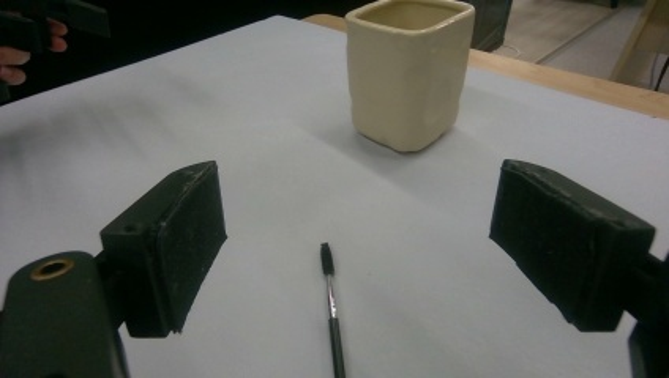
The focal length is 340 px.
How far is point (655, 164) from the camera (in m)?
0.266
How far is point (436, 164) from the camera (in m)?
0.293
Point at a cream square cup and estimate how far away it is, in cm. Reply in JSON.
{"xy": [407, 35], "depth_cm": 23.3}
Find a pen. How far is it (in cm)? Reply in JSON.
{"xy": [325, 254], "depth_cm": 22.8}
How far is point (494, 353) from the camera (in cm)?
17.5
